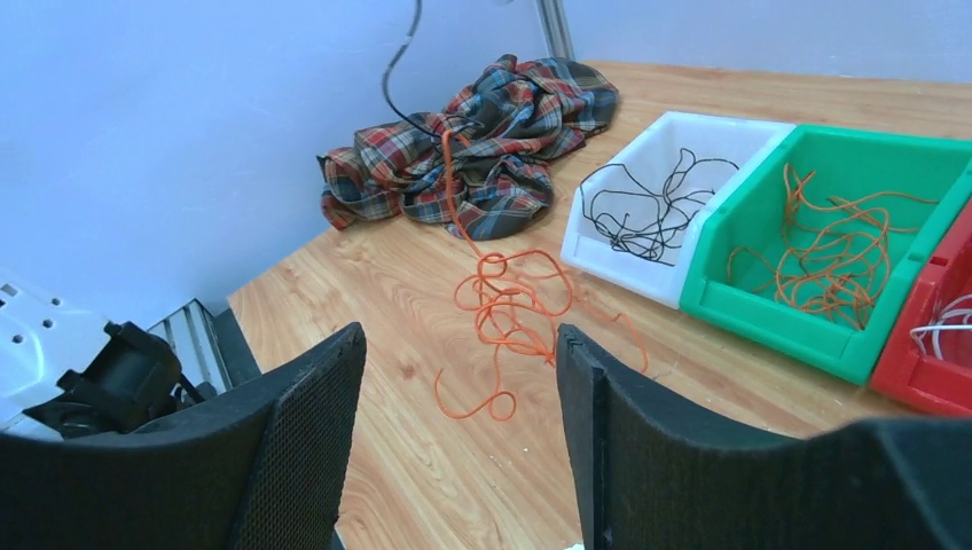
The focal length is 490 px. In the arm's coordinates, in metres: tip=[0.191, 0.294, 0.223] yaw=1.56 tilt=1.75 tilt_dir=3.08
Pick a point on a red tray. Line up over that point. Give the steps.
Red tray: at (923, 380)
Where the gripper would land: below the image
Offset right in the image ≈ 0.200 m
Offset up in the image ≈ 0.065 m
Image right, in the arm's axes = (cos(yaw), sin(yaw)) = (cos(1.56), sin(1.56)) = (0.011, 1.000)
Image up, in the arm's axes = (-sin(yaw), cos(yaw)) = (-1.000, 0.011)
Move = offset right × image right + offset up × image up = 0.200 × (0.011, 1.000) + 0.065 × (-1.000, 0.011) = (-0.063, 0.201) m
Target = tip + move = (0.191, 0.294) + (-0.063, 0.201) = (0.128, 0.495) m
Distance to move = √((-0.063)² + 0.201²) = 0.211 m
Lined up before moving (within 0.02 m)? 0.211 ≥ 0.02, so no
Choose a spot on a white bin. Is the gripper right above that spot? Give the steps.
White bin: at (737, 140)
Where the gripper would land: below the image
Offset right in the image ≈ 0.197 m
Offset up in the image ≈ 0.306 m
Image right, in the arm's axes = (cos(yaw), sin(yaw)) = (cos(1.56), sin(1.56)) = (0.011, 1.000)
Image up, in the arm's axes = (-sin(yaw), cos(yaw)) = (-1.000, 0.011)
Move = offset right × image right + offset up × image up = 0.197 × (0.011, 1.000) + 0.306 × (-1.000, 0.011) = (-0.304, 0.200) m
Target = tip + move = (0.191, 0.294) + (-0.304, 0.200) = (-0.113, 0.494) m
Distance to move = √((-0.304)² + 0.200²) = 0.364 m
Lined up (within 0.02 m)? 0.364 ≥ 0.02, so no
